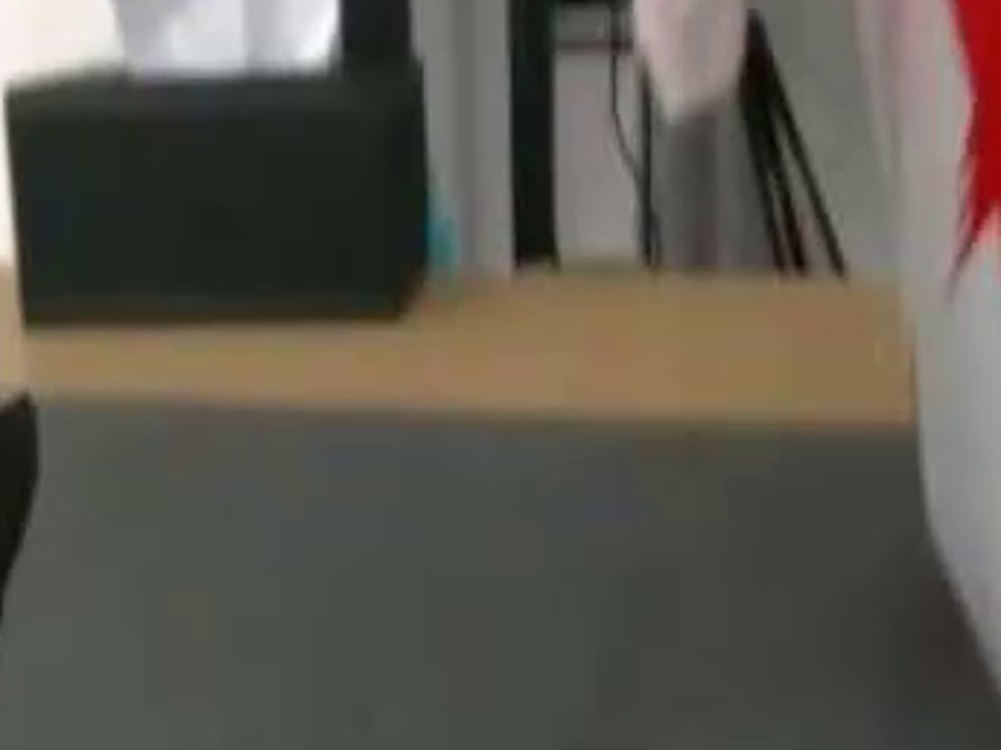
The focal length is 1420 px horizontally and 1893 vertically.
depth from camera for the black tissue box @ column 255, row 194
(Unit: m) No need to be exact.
It's about 0.72 m away.
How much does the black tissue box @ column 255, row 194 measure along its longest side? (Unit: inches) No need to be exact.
Approximately 8 in.
